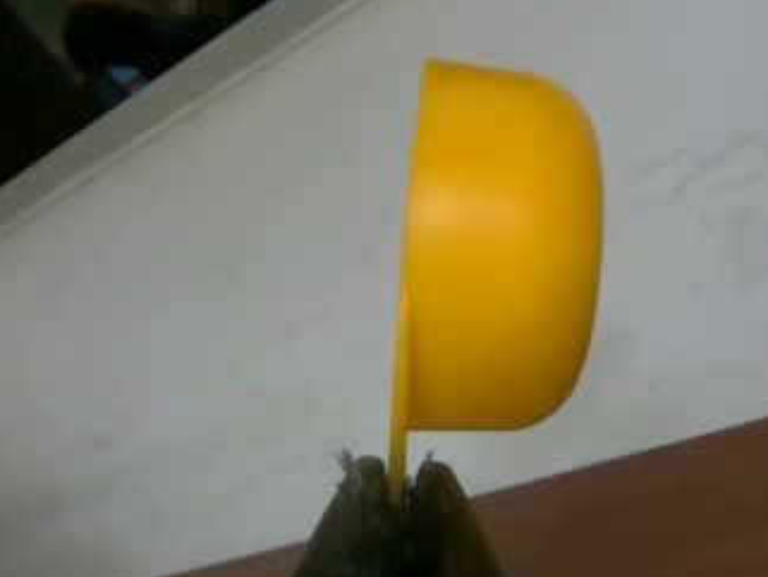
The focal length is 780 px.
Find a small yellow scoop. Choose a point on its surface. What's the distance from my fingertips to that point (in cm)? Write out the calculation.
Where the fingertips would meet: pixel (410, 499), depth ≈ 9.5 cm
Small yellow scoop: pixel (506, 190), depth ≈ 9.9 cm
Forward = object depth - fingertip depth = 9.9 - 9.5 = 0.4 cm
Right of the fingertips ≈ 1.2 cm
Down from the fingertips ≈ -3.8 cm
Total distance = √(forward² + right² + down²) = √(0.4² + 1.2² + (-3.8)²) = 4.0 cm
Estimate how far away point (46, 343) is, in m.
0.627
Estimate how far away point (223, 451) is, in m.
0.646
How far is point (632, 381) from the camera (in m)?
0.523
